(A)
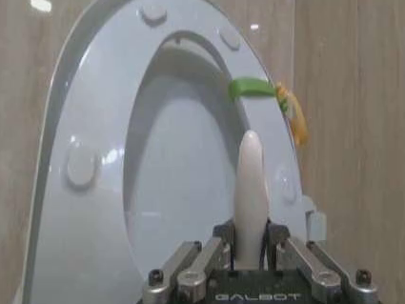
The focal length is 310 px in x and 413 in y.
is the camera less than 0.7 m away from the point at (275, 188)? yes
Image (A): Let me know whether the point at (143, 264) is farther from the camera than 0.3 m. yes
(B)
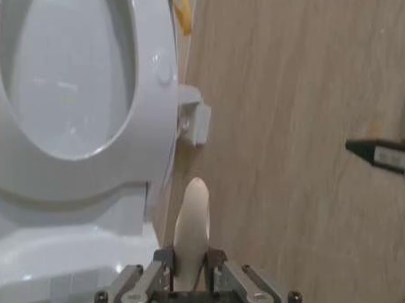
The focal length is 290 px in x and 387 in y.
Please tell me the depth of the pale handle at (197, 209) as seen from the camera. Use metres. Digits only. 0.17
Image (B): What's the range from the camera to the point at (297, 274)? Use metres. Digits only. 0.67
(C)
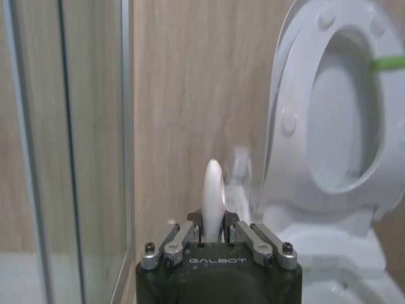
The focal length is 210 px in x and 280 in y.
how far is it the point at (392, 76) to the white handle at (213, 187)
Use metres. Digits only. 0.58
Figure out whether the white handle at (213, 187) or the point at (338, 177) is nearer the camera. white handle at (213, 187)
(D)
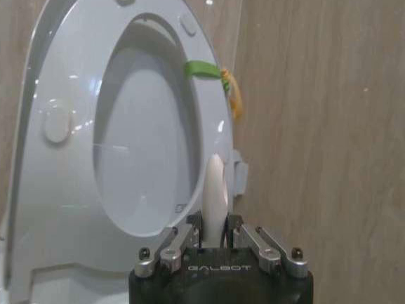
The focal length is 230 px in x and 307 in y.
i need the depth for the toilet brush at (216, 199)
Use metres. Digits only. 0.17
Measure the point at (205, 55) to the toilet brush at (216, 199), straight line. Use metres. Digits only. 0.36
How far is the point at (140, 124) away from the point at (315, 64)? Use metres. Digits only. 0.55
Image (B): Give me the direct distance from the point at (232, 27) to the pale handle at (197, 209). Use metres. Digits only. 0.77
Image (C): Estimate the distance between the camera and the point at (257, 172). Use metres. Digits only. 0.55
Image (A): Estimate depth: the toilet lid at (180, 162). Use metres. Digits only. 0.51
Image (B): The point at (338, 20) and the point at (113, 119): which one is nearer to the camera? point at (113, 119)
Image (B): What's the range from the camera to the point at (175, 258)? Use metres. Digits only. 0.18
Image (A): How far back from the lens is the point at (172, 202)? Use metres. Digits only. 0.49
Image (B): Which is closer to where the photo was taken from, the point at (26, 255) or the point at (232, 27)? point at (26, 255)
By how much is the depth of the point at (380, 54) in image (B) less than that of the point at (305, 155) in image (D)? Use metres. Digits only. 0.11
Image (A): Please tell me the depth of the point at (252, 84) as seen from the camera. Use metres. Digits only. 0.51
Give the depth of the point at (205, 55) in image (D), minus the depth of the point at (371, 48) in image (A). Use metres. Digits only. -0.25
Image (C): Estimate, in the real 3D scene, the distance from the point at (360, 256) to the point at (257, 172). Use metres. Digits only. 0.32
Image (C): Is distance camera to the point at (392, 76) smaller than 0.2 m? no
